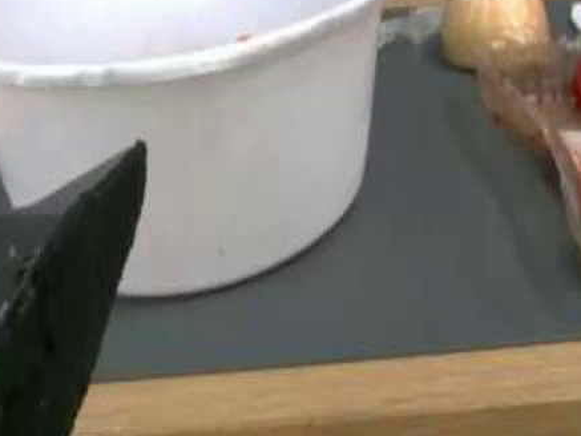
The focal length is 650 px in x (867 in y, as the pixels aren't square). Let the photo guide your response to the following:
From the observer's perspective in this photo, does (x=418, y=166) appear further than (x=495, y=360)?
Yes

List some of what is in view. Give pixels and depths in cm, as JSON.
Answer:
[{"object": "wrapped beige bun", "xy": [496, 13], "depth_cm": 44.1}]

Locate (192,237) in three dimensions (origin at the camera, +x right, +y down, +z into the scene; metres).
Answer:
(-0.041, 0.006, 0.278)

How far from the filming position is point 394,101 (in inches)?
17.25

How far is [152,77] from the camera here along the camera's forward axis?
0.773 feet

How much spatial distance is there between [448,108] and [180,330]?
226 mm

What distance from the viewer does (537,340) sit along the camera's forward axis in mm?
255

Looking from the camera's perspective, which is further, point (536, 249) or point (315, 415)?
point (536, 249)

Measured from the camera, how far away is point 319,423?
24.3 cm

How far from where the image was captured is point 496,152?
1.213 feet

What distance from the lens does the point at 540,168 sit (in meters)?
0.353

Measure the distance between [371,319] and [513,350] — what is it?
0.194ft

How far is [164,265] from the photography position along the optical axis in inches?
11.24

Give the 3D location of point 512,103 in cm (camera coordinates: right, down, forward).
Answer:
(13.3, -5.2, 37.5)

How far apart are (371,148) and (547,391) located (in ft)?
0.591

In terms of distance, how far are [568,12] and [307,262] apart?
0.391 metres

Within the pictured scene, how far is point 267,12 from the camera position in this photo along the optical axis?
0.424 metres
